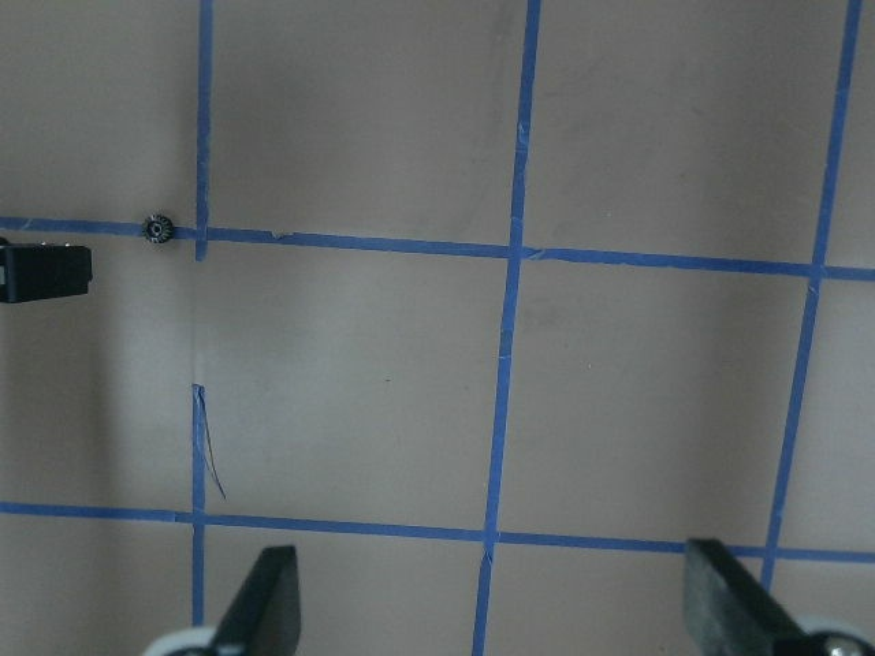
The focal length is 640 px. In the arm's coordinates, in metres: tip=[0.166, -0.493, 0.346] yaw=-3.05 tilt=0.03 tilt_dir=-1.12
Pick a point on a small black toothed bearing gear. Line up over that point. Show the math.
Small black toothed bearing gear: at (156, 226)
Spot straight below the gripper: (460, 360)
Error right in the image ≈ -0.236 m
Error up in the image ≈ 0.113 m
Image right, in the arm's axes = (cos(yaw), sin(yaw)) = (cos(-3.05), sin(-3.05)) = (-0.996, -0.091)
Image up, in the arm's axes = (-sin(yaw), cos(yaw)) = (0.091, -0.996)
Move = error right × image right + error up × image up = -0.236 × (-0.996, -0.091) + 0.113 × (0.091, -0.996) = (0.245, -0.091) m
Target = tip + move = (0.166, -0.493) + (0.245, -0.091) = (0.411, -0.584) m
Length of the move = √(0.245² + (-0.091)²) = 0.261 m
Already lined up (within 0.02 m)? 0.261 ≥ 0.02, so no
